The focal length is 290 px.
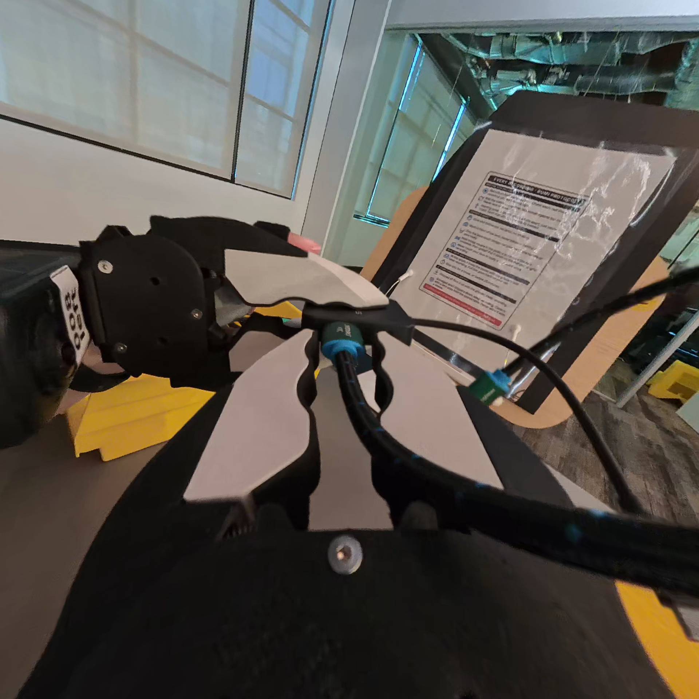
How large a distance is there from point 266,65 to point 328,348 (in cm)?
350.9

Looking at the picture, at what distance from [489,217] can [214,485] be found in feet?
1.454

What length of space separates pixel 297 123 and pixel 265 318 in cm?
365.5

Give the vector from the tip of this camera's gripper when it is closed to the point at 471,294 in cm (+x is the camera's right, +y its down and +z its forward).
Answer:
(16.5, -6.7, 24.8)

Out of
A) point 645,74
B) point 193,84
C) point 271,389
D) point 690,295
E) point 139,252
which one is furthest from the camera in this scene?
point 690,295

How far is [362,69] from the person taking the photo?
9.032 feet

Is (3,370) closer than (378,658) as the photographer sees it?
No

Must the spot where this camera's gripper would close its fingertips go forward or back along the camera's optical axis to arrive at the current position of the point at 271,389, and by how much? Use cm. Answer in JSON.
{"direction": "back", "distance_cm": 5.2}

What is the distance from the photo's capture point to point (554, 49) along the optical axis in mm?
2625

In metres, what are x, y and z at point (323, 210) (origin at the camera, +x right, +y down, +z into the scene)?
(-0.292, -1.576, 3.337)

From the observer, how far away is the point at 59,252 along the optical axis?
83.24 inches

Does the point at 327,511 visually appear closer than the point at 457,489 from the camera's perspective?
No

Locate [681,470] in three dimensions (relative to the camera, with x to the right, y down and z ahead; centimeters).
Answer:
(255.0, 93.3, 225.3)

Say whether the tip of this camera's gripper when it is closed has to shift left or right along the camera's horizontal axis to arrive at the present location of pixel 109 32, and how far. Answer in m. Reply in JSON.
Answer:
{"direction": "left", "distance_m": 1.510}

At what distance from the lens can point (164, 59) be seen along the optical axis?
2.079 meters

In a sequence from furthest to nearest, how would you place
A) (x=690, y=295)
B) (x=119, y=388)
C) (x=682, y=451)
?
1. (x=690, y=295)
2. (x=682, y=451)
3. (x=119, y=388)

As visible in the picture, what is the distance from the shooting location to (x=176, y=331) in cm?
15.2

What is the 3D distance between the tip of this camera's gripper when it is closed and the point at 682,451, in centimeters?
395.6

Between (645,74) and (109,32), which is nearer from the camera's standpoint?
(109,32)

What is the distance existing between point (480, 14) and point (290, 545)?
3525mm

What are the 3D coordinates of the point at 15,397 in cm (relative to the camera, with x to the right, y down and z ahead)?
(-8.4, 1.2, 7.4)

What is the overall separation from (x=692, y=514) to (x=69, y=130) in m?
4.640

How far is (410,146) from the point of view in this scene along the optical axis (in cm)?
434.6

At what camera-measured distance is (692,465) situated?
2.421 m

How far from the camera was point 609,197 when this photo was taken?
0.326 metres

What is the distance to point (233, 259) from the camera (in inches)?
5.77

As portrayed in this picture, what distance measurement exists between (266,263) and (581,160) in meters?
0.410
